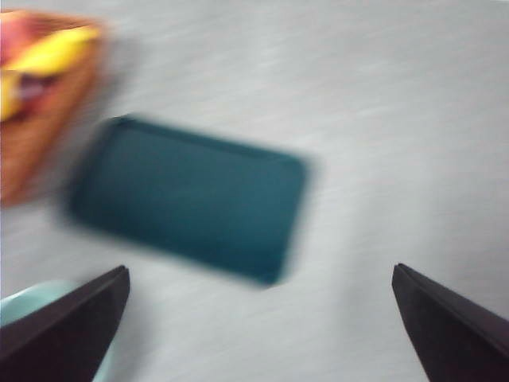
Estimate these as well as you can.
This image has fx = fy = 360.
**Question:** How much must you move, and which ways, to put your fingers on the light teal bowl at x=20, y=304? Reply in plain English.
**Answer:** Approximately 9 inches left, 6 inches down and 7 inches forward.

